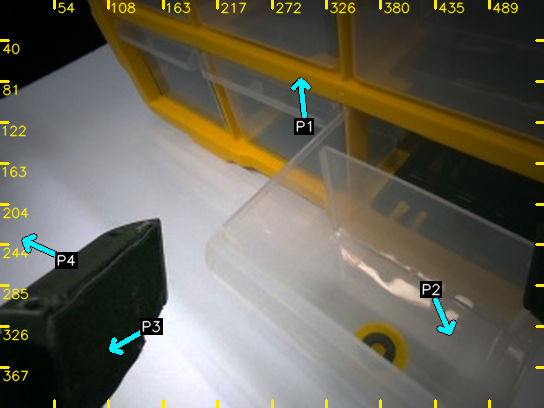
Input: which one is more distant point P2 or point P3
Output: point P2
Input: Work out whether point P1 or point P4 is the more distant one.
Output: point P4
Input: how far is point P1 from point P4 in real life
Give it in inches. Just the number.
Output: 10.9
